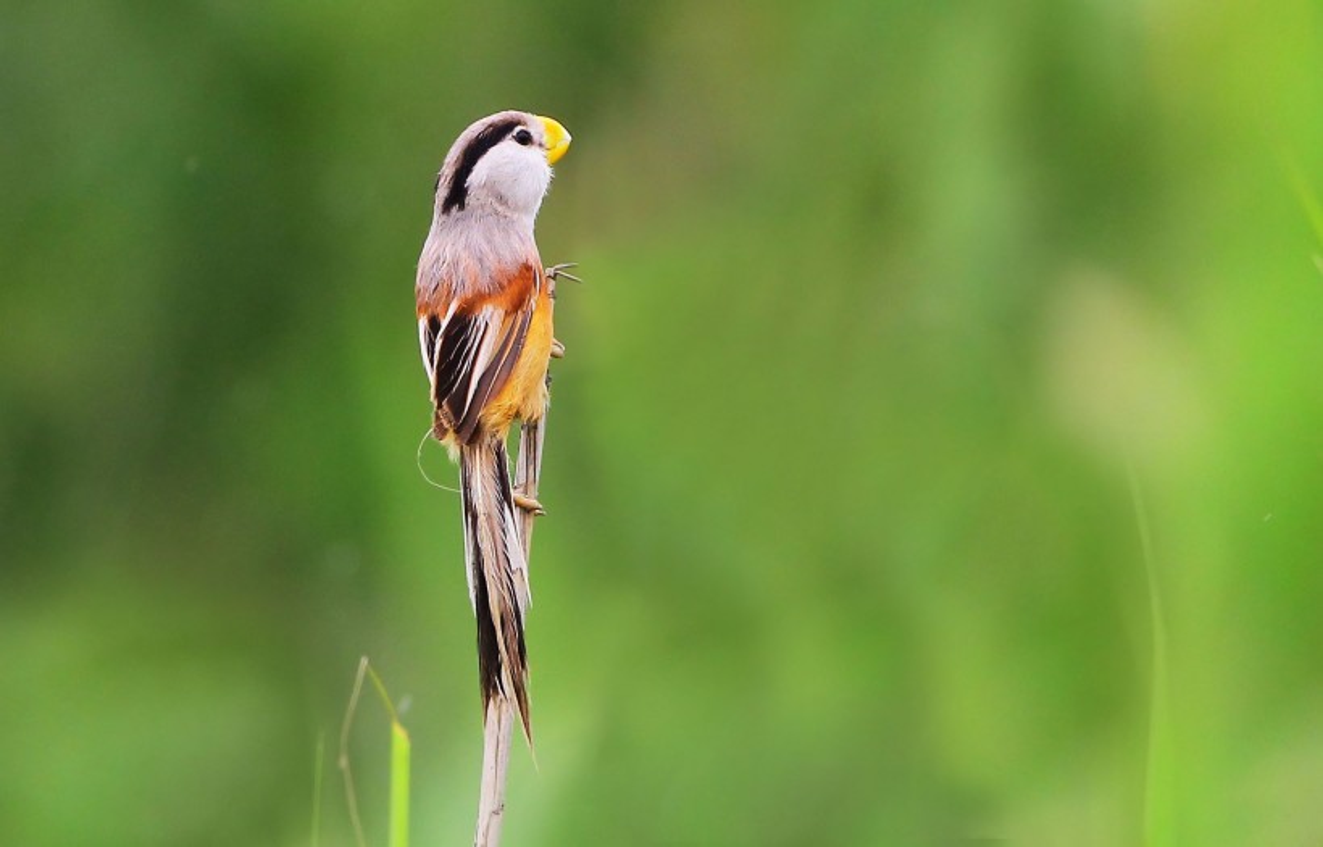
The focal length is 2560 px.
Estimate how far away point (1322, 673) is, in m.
0.74
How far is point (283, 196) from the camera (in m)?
0.96
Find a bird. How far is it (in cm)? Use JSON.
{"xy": [492, 363], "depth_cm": 69.9}
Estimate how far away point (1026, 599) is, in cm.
80.6
